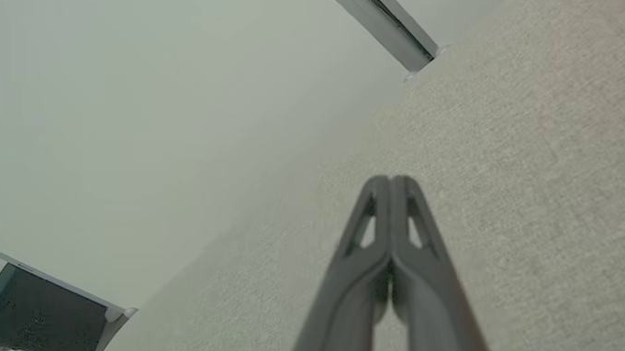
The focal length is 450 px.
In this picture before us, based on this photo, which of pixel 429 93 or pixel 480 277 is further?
pixel 429 93

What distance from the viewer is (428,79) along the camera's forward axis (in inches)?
15.60

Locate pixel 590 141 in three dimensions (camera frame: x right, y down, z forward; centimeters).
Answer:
(13.3, -1.6, 19.6)

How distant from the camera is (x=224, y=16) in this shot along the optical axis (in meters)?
0.72

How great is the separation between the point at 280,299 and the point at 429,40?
507 mm

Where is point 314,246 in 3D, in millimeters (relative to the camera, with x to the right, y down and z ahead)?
(2, 55, 355)

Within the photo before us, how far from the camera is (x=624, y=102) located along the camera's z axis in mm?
193

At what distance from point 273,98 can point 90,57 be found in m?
0.30

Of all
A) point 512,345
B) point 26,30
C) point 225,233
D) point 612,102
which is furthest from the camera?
point 26,30

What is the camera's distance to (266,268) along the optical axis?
0.41m

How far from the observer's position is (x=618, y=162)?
0.585ft

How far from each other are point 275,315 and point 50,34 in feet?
2.22

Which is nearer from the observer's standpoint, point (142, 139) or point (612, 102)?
point (612, 102)

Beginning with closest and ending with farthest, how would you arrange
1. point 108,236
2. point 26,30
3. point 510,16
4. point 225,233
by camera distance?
point 510,16 → point 225,233 → point 26,30 → point 108,236

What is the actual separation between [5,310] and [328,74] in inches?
65.79

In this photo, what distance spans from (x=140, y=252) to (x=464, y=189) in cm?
101.0

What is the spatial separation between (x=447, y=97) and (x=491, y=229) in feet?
0.49

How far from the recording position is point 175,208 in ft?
3.31

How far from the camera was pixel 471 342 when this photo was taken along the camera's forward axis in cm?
6.0

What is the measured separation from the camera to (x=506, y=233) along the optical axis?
0.21 meters

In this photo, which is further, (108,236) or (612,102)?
(108,236)

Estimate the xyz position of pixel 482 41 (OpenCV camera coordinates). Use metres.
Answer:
(0.141, -0.113, 0.355)

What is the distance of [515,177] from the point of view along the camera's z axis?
223mm
